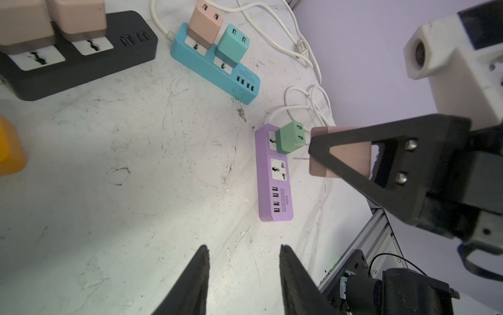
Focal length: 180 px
- To drag the purple power strip across to the socket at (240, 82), does it go up or down in the image?
A: down
B: up
- B
- Is the green plug more than 40 cm from the gripper's fingertips in a straight line?
A: Yes
B: No
- B
- Is the purple power strip situated to the left of the gripper?
A: Yes
B: No
- B
- If the gripper travels 50 cm the way it's pointing, do its fingertips pass the point level with the socket?
A: Yes
B: No
- A
